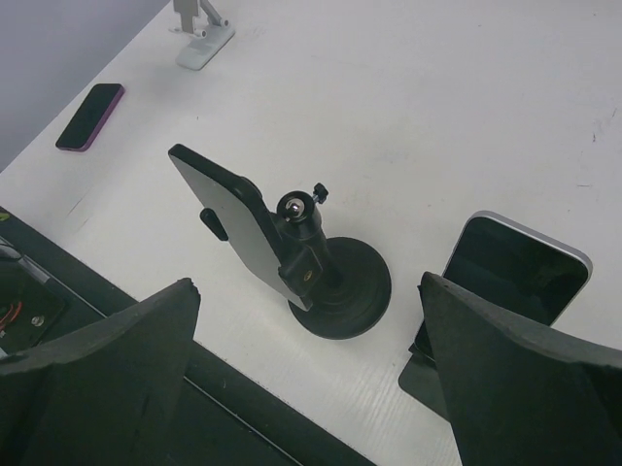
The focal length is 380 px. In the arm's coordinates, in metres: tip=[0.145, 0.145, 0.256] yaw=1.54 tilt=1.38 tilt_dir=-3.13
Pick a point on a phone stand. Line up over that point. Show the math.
Phone stand: at (333, 281)
Spot straight below the gripper: (366, 377)
Error right in the picture ≈ -0.025 m
Error up in the picture ≈ 0.090 m
Picture right, in the arm's axes = (cos(yaw), sin(yaw)) = (cos(1.54), sin(1.54)) = (0.031, 1.000)
Picture up, in the arm's axes = (-sin(yaw), cos(yaw)) = (-1.000, 0.031)
Move = error right × picture right + error up × picture up = -0.025 × (0.031, 1.000) + 0.090 × (-1.000, 0.031) = (-0.091, -0.022) m
Goal = tip + move = (0.145, 0.145) + (-0.091, -0.022) = (0.054, 0.123) m
Distance to move = √((-0.091)² + (-0.022)²) = 0.094 m
Already lined up (within 0.02 m)? 0.094 ≥ 0.02, so no
